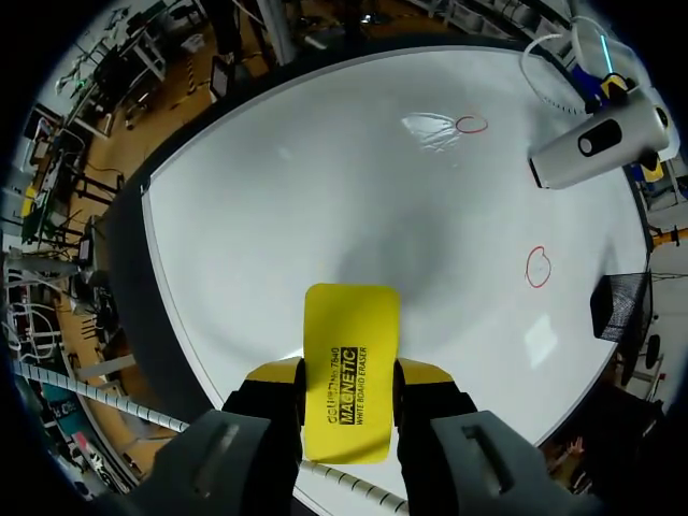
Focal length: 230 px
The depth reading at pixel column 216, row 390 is 17.5 centimeters.
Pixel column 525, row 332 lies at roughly 17.1 centimeters from the camera.
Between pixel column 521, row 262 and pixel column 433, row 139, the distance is 14.9 centimeters.
